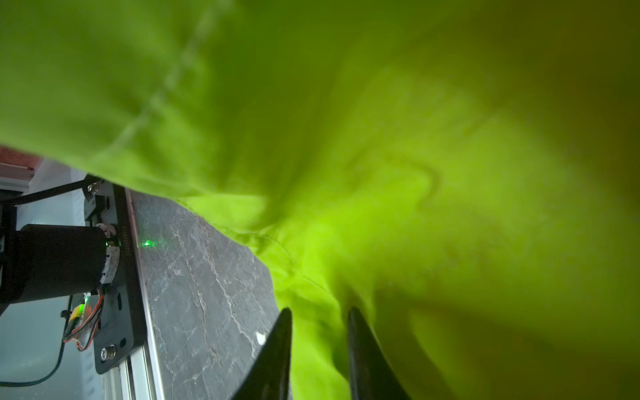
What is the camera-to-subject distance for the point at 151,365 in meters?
0.20

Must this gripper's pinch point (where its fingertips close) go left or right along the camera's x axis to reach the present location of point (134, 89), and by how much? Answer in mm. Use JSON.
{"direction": "left", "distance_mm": 36}

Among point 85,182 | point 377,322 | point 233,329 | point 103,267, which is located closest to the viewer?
point 377,322

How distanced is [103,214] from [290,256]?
267mm

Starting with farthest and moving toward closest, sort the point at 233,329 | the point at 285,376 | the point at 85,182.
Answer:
1. the point at 85,182
2. the point at 233,329
3. the point at 285,376

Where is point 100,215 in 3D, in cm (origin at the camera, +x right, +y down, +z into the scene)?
(-25.6, 2.4, 26.5)

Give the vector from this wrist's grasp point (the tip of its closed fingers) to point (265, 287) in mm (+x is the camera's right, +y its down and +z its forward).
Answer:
(-35, 10, 63)

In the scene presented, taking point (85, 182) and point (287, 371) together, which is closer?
point (287, 371)

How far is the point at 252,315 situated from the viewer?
0.520ft

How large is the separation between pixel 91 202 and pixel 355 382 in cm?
34.5

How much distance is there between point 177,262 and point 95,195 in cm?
16.6

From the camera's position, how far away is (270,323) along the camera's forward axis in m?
0.15

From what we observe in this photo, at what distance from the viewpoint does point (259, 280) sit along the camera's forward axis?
0.16m

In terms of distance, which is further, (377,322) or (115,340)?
(115,340)

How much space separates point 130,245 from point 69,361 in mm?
159

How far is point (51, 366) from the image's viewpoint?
0.28 m

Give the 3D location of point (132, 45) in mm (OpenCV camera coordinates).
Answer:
(-35, -26, 43)

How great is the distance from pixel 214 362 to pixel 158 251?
115mm

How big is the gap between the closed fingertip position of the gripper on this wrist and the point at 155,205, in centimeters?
22.3

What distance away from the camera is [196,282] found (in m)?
0.19

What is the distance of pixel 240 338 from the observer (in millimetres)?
160

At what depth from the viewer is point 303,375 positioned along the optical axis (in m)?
0.12

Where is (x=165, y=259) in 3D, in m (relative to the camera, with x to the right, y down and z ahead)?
(-0.144, 0.058, 0.214)

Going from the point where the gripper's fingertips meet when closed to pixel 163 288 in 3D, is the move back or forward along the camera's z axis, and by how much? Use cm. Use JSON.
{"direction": "forward", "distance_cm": 11.4}

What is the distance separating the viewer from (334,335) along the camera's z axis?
4.59 inches

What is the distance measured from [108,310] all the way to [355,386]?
27.4 centimetres
